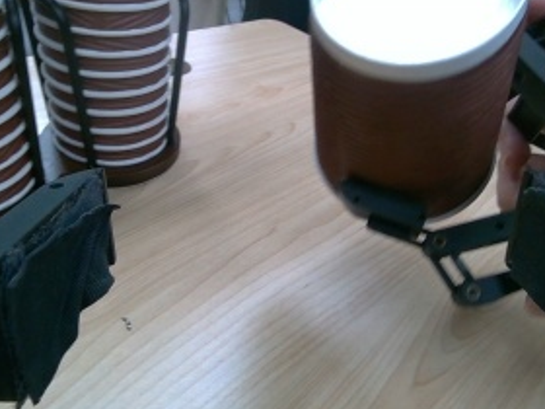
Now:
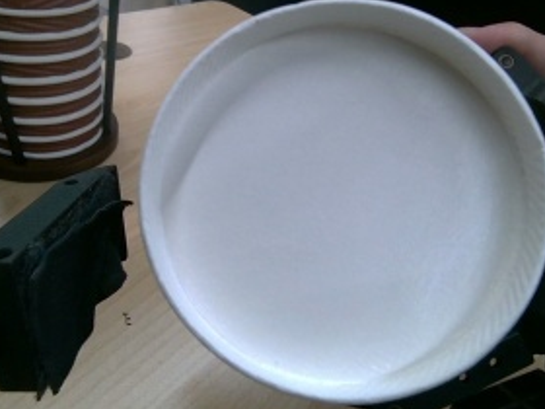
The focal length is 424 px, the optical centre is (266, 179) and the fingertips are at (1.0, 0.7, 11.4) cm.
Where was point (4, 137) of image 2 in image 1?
[82, 145]
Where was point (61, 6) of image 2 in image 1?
[138, 27]
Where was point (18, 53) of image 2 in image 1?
[99, 69]
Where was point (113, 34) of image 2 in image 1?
[182, 51]
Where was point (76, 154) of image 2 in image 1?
[143, 162]
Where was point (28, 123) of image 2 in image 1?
[103, 133]
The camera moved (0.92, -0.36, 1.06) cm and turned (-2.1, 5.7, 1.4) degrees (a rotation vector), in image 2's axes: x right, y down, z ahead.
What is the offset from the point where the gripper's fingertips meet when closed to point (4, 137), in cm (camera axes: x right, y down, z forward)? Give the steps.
Same point in image 1: (82, 145)
Lens distortion: small
With the camera's turn undone = (82, 145) rotated by (2.1, -5.7, -1.4) degrees = (28, 132)
Parallax in x = 28 - 4 = 24 px
Pixels from centre = 28 - 266 = -238 px
Depth = (focal length · move right - pixels from centre · move ahead) / parallax = (424 · 0.92 - (-238) · 1.06) / 24 = (390.08 - (-252.28)) / 24 = 642.36 / 24 = 26.8 cm
Right of the camera = (x - centre x) · depth / focal length = (4 - 266) · 26.8 / 424 = -16.6 cm
Down from the camera = (y - centre y) · depth / focal length = (137 - 179) · 26.8 / 424 = -2.7 cm
Offset = (right, down, depth) - fingertips = (-16.6, -2.7, 26.8) - (1.0, 0.7, 11.4) = (-17.6, -3.4, 15.4) cm
Would the fingertips close on that exact spot? no
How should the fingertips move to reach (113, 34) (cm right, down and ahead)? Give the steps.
Same point in image 1: (182, 51)
Lens distortion: small
With the camera's turn undone = (182, 51) rotated by (2.1, -5.7, -1.4) degrees = (132, 33)
Parallax in x = 132 - 113 = 19 px
Pixels from centre = 132 - 266 = -134 px
Depth = (focal length · move right - pixels from centre · move ahead) / parallax = (424 · 0.92 - (-134) · 1.06) / 19 = (390.08 - (-142.04)) / 19 = 532.12 / 19 = 28.0 cm
Right of the camera ≈ -10.2 cm
Down from the camera ≈ -9.7 cm
Offset = (right, down, depth) - fingertips = (-10.2, -9.7, 28.0) - (1.0, 0.7, 11.4) = (-11.2, -10.4, 16.6) cm
Would the fingertips close on that exact spot? no
